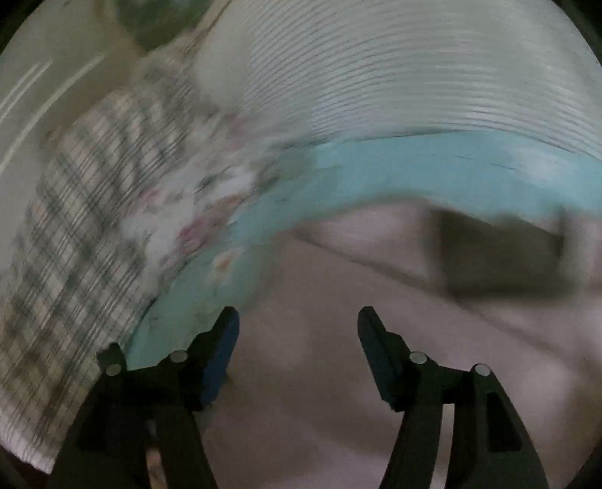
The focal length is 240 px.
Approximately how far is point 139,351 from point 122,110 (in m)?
0.515

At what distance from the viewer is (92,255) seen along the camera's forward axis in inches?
14.69

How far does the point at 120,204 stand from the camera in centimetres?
39.9

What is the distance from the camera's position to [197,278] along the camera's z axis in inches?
12.10

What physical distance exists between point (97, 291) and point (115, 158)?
0.304 m

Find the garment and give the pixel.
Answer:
(339, 362)

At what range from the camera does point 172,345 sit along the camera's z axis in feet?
0.872

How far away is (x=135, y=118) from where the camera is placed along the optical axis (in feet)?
1.300

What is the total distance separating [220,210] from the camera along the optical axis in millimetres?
381

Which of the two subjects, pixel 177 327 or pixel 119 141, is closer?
pixel 177 327

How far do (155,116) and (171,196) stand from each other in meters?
0.243

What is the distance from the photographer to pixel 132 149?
417mm

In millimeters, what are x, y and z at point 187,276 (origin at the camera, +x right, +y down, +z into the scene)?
(-172, 47, 329)

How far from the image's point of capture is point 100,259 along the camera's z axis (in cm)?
37.4

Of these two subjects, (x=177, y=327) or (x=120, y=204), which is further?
(x=120, y=204)

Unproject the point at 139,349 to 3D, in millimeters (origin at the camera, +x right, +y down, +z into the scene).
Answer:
(-282, 181, 317)

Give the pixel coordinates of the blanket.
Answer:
[416,73]

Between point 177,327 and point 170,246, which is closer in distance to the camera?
point 177,327
